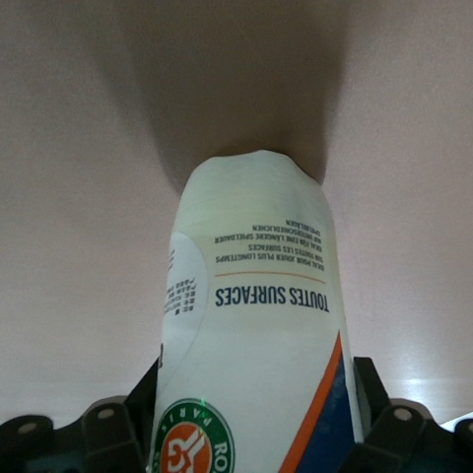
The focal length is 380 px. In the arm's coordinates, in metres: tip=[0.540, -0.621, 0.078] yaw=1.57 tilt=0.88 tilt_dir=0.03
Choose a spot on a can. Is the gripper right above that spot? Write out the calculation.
Can: at (256, 325)
Going straight down, the gripper lands at: (262, 220)
Error right in the image ≈ 0.001 m
Error up in the image ≈ 0.061 m, ignoring height (the point only appears below the landing spot because of the viewpoint)
Image right, in the arm's axes = (cos(yaw), sin(yaw)) = (cos(1.57), sin(1.57)) = (0.001, 1.000)
Image up, in the arm's axes = (-sin(yaw), cos(yaw)) = (-1.000, 0.001)
Move = error right * image right + error up * image up = 0.001 * (0.001, 1.000) + 0.061 * (-1.000, 0.001) = (-0.061, 0.001) m
Goal = tip + move = (0.540, -0.621) + (-0.061, 0.001) = (0.479, -0.620) m
Distance to move = sqrt((-0.061)^2 + 0.001^2) = 0.061 m
Lined up (within 0.02 m)? 0.061 >= 0.02, so no
